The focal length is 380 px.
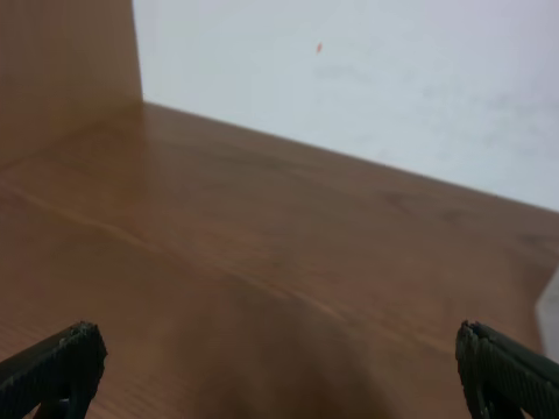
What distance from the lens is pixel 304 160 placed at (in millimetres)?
645

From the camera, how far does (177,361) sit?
33.0 centimetres

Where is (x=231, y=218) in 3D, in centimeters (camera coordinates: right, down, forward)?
(-6.4, 1.2, 49.9)

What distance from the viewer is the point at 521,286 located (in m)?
0.448

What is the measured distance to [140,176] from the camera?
55.8 centimetres

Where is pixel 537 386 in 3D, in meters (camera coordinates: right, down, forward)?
(0.046, 0.032, 0.067)

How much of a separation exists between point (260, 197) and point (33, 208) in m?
0.295

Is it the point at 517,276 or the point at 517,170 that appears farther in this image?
the point at 517,170

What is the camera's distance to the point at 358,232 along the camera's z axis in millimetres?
500

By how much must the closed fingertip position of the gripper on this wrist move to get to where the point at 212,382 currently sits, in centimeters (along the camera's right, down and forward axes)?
(-5.5, 11.3, 22.3)

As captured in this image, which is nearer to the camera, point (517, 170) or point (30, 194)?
point (30, 194)

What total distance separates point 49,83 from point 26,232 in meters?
0.262

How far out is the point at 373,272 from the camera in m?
0.442

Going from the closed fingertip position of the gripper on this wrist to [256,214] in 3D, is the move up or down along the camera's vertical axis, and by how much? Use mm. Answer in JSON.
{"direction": "up", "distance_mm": 27}

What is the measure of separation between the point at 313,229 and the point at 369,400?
22.5cm

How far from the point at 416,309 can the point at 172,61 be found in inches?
23.48

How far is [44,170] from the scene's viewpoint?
54.5cm

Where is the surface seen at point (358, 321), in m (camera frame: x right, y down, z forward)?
(0.080, 0.114, 0.384)

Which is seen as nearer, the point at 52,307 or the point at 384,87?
the point at 52,307

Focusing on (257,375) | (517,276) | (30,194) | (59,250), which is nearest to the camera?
(257,375)

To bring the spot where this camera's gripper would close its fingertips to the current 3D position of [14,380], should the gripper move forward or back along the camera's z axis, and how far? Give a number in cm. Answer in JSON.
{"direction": "back", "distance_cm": 3.0}

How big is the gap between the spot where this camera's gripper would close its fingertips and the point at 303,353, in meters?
0.274

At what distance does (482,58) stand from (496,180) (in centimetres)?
19.3

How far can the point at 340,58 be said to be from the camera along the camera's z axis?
0.588m

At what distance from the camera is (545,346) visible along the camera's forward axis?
0.383 m

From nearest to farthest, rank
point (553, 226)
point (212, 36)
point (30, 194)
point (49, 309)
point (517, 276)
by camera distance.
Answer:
point (49, 309)
point (517, 276)
point (30, 194)
point (553, 226)
point (212, 36)

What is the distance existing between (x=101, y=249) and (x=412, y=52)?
493mm
